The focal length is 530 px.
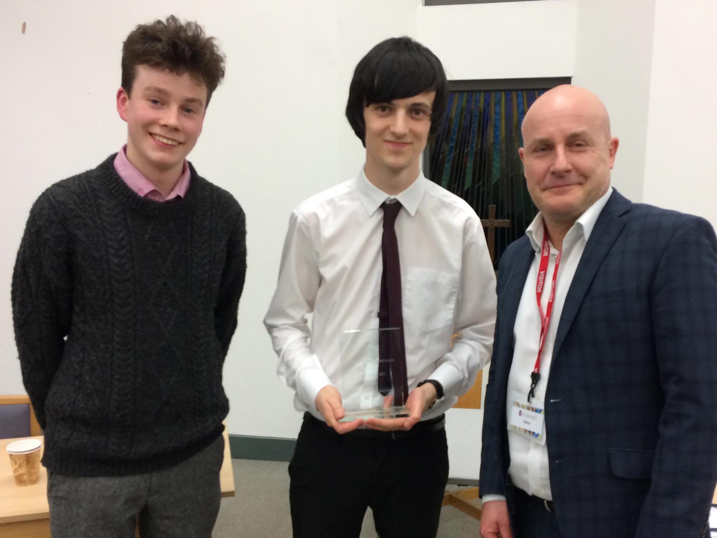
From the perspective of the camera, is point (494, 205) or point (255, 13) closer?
point (255, 13)

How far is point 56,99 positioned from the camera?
337cm

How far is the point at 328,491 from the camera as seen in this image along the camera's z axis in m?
1.51

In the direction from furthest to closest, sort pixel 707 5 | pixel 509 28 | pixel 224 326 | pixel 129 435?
pixel 509 28
pixel 707 5
pixel 224 326
pixel 129 435

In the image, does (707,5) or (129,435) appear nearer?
(129,435)

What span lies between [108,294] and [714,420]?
1.32 meters

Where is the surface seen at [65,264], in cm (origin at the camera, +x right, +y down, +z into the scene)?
(-69, -1, 125)

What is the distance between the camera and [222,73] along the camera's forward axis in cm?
146

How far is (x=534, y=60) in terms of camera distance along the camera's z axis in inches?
142

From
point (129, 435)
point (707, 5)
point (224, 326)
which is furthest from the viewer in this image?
point (707, 5)

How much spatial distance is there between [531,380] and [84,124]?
3265mm

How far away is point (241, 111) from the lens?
3305 millimetres

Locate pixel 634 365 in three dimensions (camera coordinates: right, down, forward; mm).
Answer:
(576, 202, 1096)

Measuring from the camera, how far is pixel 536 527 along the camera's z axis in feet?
4.16

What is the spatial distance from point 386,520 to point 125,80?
54.9 inches

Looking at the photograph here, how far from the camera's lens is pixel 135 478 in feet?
4.16

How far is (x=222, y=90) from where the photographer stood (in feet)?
10.8

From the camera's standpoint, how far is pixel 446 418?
9.48 ft

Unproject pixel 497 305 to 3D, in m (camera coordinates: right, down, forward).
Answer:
(0.38, 0.10, 1.45)

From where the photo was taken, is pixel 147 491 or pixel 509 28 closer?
pixel 147 491

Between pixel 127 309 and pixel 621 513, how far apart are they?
1.20 meters

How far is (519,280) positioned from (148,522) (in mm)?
1126

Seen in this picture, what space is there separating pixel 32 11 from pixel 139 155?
9.07 feet
